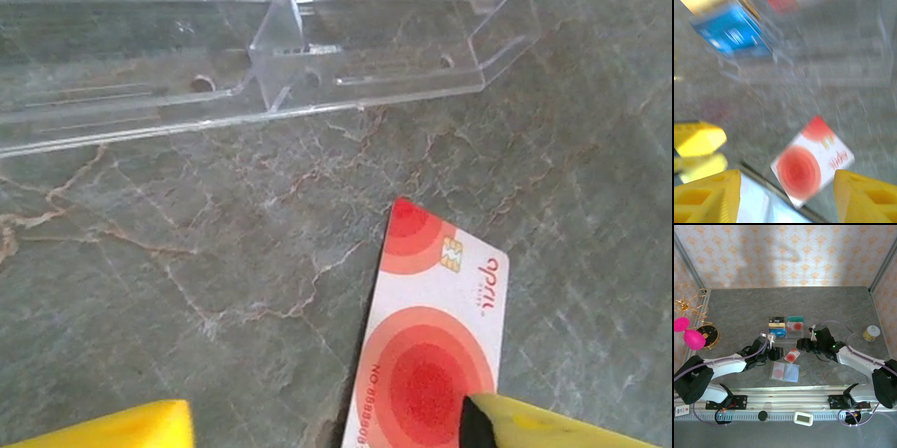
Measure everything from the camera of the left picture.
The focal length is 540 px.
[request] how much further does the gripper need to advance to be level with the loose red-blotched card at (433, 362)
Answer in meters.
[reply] About 0.067m
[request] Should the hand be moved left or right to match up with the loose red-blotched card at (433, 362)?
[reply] Right
